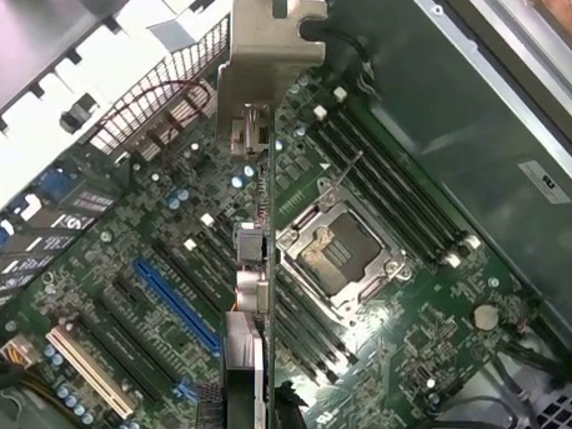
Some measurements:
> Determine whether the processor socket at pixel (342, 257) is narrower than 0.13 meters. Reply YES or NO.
YES
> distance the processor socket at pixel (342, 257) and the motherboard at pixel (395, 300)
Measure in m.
approx. 0.053 meters
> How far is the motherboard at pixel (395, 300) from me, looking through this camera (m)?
approx. 0.376 meters
